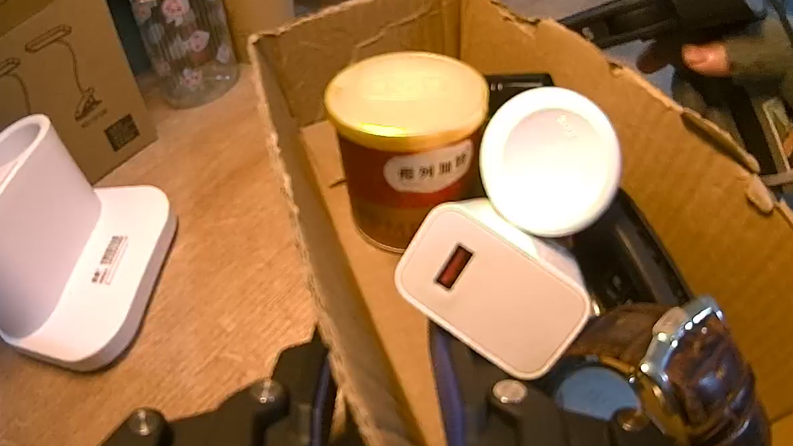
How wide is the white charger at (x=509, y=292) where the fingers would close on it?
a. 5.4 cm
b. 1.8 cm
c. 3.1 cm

c.

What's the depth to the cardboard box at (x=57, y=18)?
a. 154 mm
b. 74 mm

a.

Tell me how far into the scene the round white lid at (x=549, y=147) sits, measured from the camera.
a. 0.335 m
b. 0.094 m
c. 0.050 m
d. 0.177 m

b.

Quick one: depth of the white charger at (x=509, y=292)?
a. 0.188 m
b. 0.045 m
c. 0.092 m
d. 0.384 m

c.

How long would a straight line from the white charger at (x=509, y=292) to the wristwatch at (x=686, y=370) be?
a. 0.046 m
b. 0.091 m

a.

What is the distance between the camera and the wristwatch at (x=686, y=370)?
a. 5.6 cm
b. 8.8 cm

a.

